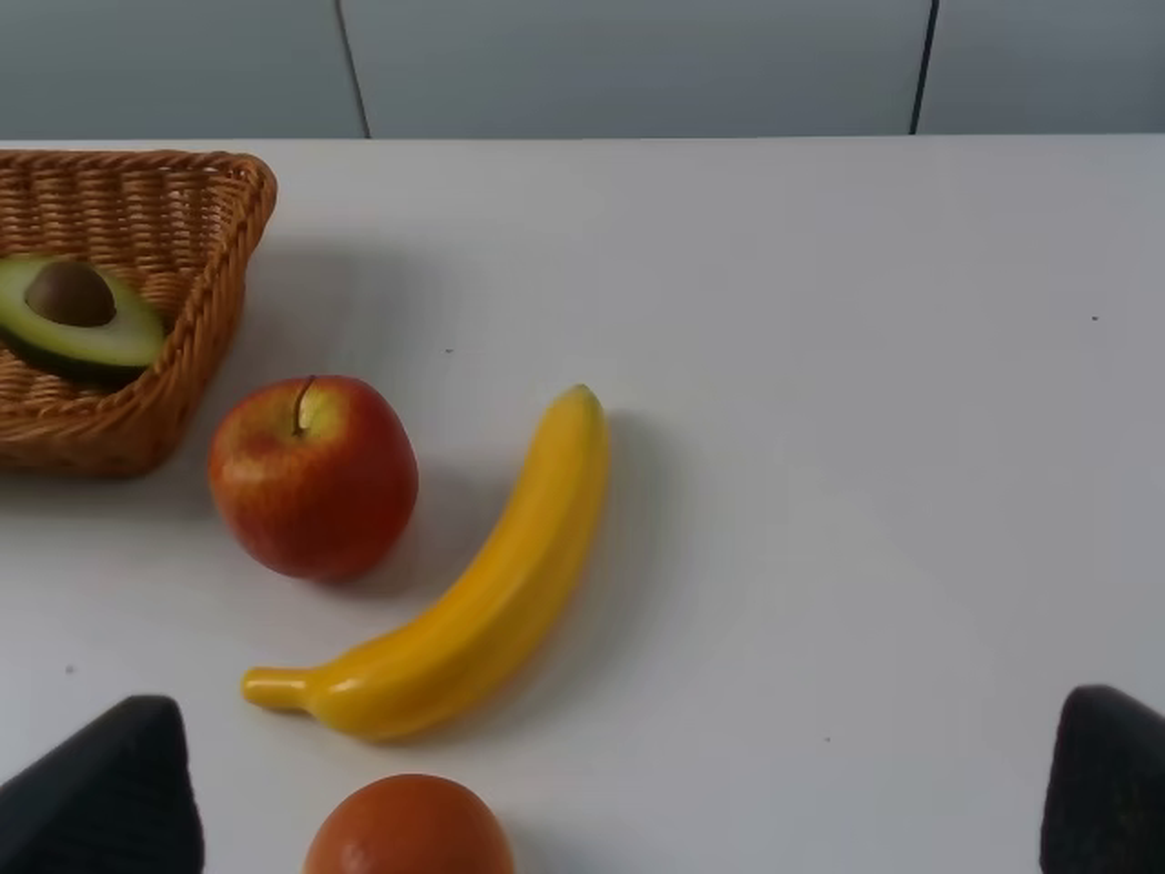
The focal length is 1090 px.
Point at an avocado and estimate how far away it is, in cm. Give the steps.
Location: (75, 319)
Opposite edges: (69, 379), (88, 264)
Size in the image = √((88 - 69)² + (379 - 264)²) = 117 px
True size ≈ 5.2 cm
Depth = focal length · true size / size in the image = 1090 · 5.2 / 117 = 48.4 cm
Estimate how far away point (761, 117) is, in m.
0.75
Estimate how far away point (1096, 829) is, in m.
0.11
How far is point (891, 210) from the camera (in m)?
0.60
